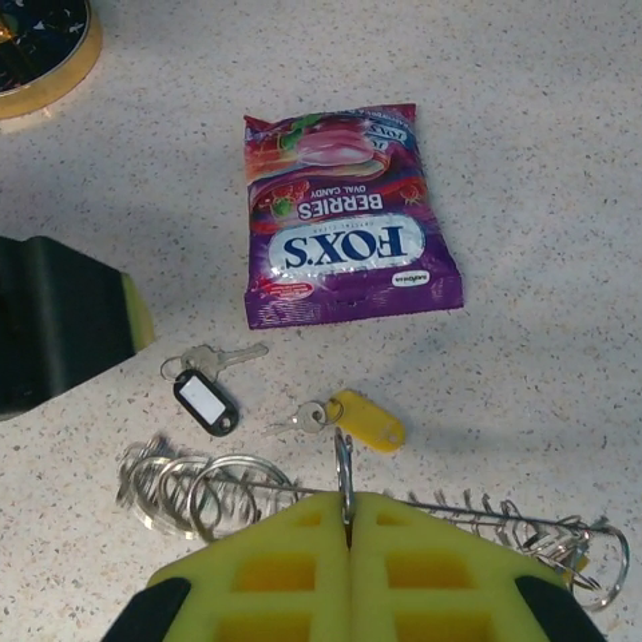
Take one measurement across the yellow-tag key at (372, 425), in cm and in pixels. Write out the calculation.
Physical size ≈ 4.9 cm
Opposite edges: (332, 397), (401, 445)
Apparent size = √((401 − 332)² + (445 − 397)²) = 84 px
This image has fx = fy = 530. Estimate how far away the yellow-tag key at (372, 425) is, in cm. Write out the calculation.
Depth = focal length × physical size / apparent size = 530 × 4.9 / 84 = 30.9 cm
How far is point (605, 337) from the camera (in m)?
0.324
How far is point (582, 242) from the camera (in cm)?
35.1
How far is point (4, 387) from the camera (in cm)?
17.1
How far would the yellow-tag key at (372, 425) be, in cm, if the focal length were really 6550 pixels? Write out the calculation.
Depth = focal length × physical size / apparent size = 6550 × 4.9 / 84 = 382.1 cm
